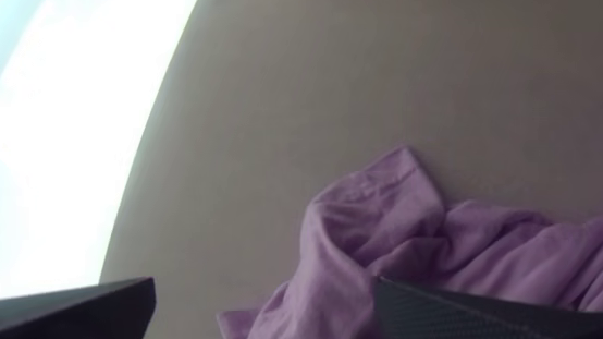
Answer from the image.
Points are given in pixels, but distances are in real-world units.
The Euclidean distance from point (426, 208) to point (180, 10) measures 41.3 centimetres.
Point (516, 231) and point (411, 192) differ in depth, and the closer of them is point (516, 231).
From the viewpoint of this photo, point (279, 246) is 26.6 centimetres away.
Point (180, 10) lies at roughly 45.9 centimetres from the camera.
